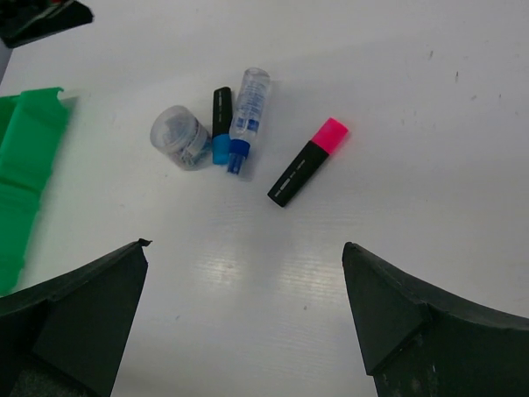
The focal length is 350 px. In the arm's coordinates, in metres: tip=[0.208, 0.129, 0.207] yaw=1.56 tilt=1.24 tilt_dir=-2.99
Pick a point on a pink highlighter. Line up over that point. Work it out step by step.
Pink highlighter: pixel (308, 161)
Going straight down, the gripper lands at: (343, 291)
Error right in the image ≈ -0.021 m
Error up in the image ≈ 0.128 m
Image right, in the arm's axes = (cos(yaw), sin(yaw)) = (cos(1.56), sin(1.56)) = (0.011, 1.000)
Image up, in the arm's axes = (-sin(yaw), cos(yaw)) = (-1.000, 0.011)
Move = error right · image right + error up · image up = -0.021 · (0.011, 1.000) + 0.128 · (-1.000, 0.011) = (-0.128, -0.020) m
Target = tip + move = (0.208, 0.129) + (-0.128, -0.020) = (0.080, 0.109) m
Distance to move = √((-0.128)² + (-0.020)²) = 0.130 m
Lined up to begin with (within 0.02 m)? 0.130 ≥ 0.02, so no
